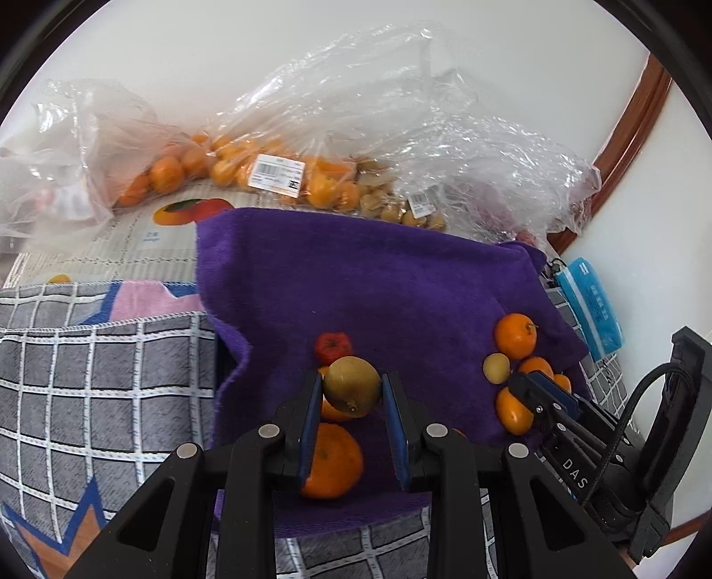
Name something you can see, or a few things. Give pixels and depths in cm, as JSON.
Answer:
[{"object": "purple towel", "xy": [378, 284], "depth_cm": 22.7}, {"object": "small yellow fruit", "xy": [496, 367], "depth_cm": 20.1}, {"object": "small red fruit", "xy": [332, 347], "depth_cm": 16.1}, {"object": "brownish-green round fruit", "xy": [351, 392], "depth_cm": 11.0}]

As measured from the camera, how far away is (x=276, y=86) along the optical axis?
19.3 centimetres

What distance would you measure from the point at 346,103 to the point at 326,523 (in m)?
0.336

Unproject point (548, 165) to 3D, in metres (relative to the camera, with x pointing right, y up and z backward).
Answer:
(0.188, 0.138, -0.184)

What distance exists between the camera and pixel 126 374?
4.94 inches

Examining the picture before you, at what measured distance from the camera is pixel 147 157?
0.174 metres

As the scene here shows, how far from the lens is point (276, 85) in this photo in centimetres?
19.3

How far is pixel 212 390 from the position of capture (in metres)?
0.145

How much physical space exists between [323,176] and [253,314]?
0.524ft

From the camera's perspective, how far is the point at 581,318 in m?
0.304

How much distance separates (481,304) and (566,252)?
51.2 cm

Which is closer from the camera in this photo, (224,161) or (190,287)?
(190,287)

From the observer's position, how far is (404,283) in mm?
238

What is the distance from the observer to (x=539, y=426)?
13.4 centimetres

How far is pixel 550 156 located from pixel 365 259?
0.697 feet

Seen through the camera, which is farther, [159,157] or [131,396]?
[159,157]

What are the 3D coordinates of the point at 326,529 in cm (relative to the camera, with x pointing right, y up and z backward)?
(-1.1, -9.7, -9.2)

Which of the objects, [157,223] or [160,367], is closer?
[160,367]
